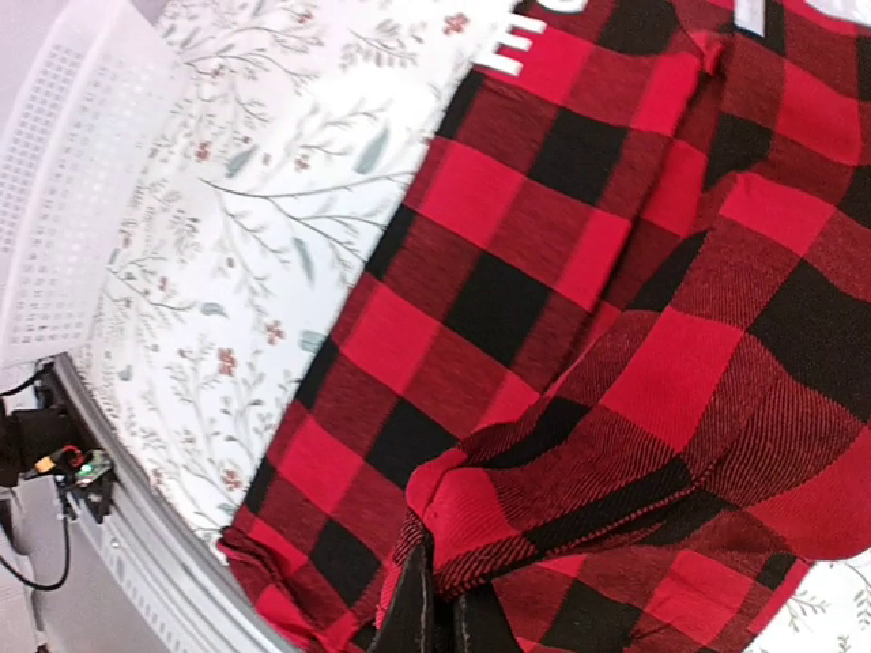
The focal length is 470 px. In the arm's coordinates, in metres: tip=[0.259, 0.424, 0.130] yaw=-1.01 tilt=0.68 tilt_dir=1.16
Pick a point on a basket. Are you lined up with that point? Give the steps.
Basket: pixel (95, 80)
Going straight down, the gripper lands at: (548, 466)
Gap right in the image ≈ -0.267 m
Gap up in the image ≈ 0.244 m
Image right, in the arm's axes = (cos(yaw), sin(yaw)) = (cos(-1.01), sin(-1.01)) = (0.532, -0.847)
Image up, in the arm's axes = (-sin(yaw), cos(yaw)) = (0.847, 0.532)
Move = gap right * image right + gap up * image up = -0.267 * (0.532, -0.847) + 0.244 * (0.847, 0.532) = (0.065, 0.356) m
Target = tip + move = (0.259, 0.424) + (0.065, 0.356) = (0.324, 0.780) m
Distance to move = sqrt(0.065^2 + 0.356^2) = 0.362 m
Lined up (within 0.02 m)? 0.362 >= 0.02, so no
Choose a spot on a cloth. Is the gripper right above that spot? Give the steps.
Cloth: pixel (464, 319)
Going straight down, the gripper lands at: (548, 466)
Gap right in the image ≈ -0.034 m
Gap up in the image ≈ 0.066 m
Image right, in the arm's axes = (cos(yaw), sin(yaw)) = (cos(-1.01), sin(-1.01)) = (0.532, -0.847)
Image up, in the arm's axes = (-sin(yaw), cos(yaw)) = (0.847, 0.532)
Move = gap right * image right + gap up * image up = -0.034 * (0.532, -0.847) + 0.066 * (0.847, 0.532) = (0.038, 0.064) m
Target = tip + move = (0.259, 0.424) + (0.038, 0.064) = (0.297, 0.488) m
Distance to move = sqrt(0.038^2 + 0.064^2) = 0.074 m
Lined up (within 0.02 m)? 0.074 >= 0.02, so no
